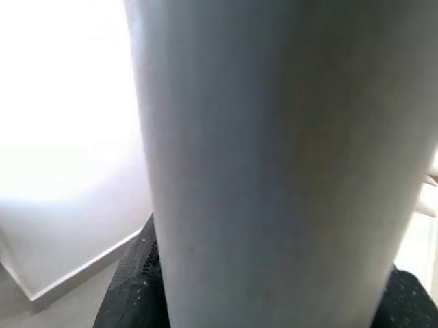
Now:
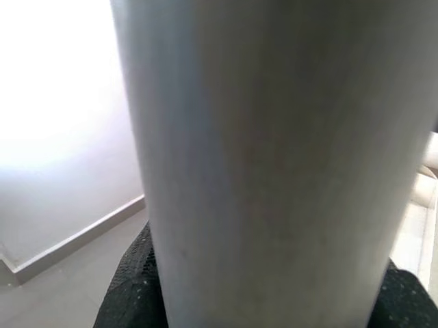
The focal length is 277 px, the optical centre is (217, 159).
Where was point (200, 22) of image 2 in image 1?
out of view
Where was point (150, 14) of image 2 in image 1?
out of view
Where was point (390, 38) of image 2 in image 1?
out of view
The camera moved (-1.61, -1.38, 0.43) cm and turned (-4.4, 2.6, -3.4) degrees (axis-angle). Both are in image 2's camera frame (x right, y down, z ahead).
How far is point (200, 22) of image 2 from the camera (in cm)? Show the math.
Same point in image 1: out of view, so can't triangulate
Depth by eye ~ 4.8 cm
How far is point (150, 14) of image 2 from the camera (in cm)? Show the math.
Same point in image 1: out of view, so can't triangulate
Depth by eye ~ 5.0 cm
